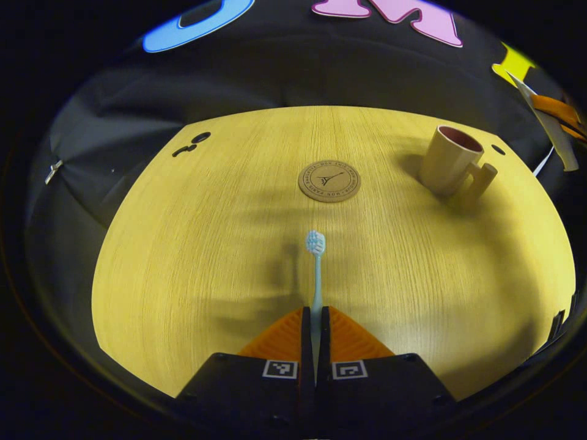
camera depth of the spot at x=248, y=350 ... 3.2 inches.
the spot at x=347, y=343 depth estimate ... 3.4 inches.
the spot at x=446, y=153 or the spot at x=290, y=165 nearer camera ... The spot at x=446, y=153.
